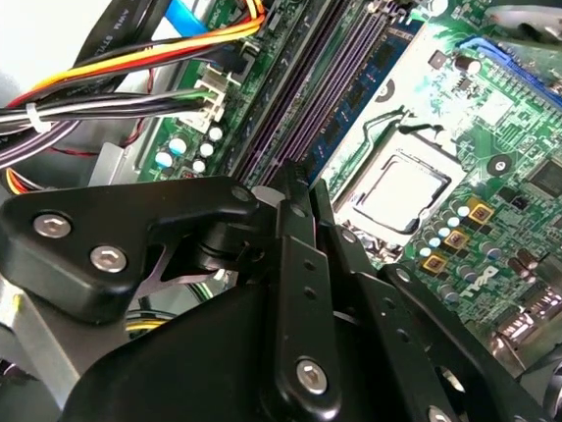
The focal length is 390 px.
Compute the depth of point x=551, y=333 in camera coordinates. Measure in centimeters. Answer in JSON.
=> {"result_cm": 23.4}
Depth reading at the narrow bluish stick at pixel x=353, y=98 (centimeters)? Answer in JSON.
=> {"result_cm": 15.8}
From where this photo was taken, how far away is point x=126, y=268 (centimeters)? Answer in JSON.
=> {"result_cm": 7.1}
I need to know: is point x=287, y=170 nearer the camera than point x=62, y=102 is? Answer in JSON.
=> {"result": false}
